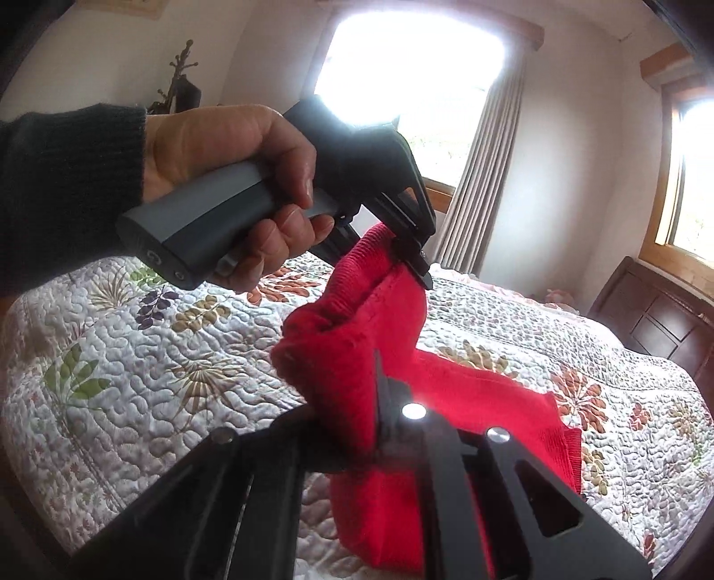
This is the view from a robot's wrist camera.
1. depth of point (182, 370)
10.4 in
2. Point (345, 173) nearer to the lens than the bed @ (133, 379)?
yes
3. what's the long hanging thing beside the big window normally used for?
Blocking light and giving privacy
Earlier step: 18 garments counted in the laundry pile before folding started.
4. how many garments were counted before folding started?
18 garments were counted in the pile.
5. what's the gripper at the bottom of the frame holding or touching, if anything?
Red knitted fabric
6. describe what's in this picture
A hand holding a dark handheld gripper and the camera's own gripper are both handling a red knitted cloth over a floral quilted bed in a bright room with windows.
